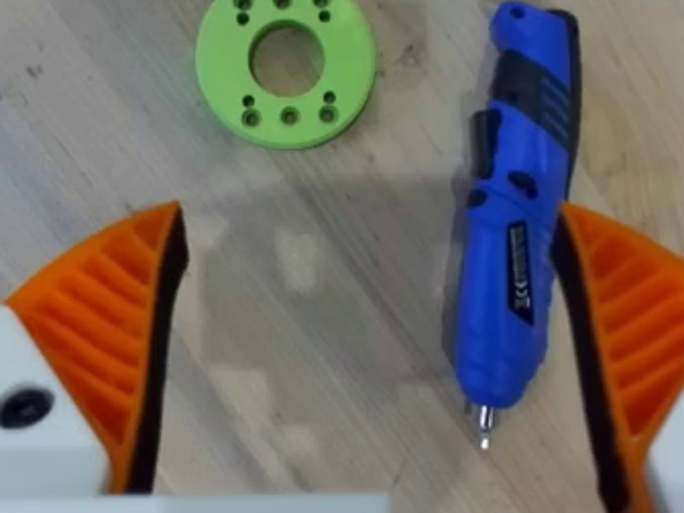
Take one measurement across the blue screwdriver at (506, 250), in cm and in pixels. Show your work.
Physical size ≈ 21.6 cm
Endpoints: (480, 438), (541, 8)
Size in pixels = √((541 - 480)² + (438 - 8)²) = 434 px
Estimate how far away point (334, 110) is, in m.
0.359
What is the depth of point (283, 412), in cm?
38.1
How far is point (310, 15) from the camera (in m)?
0.352
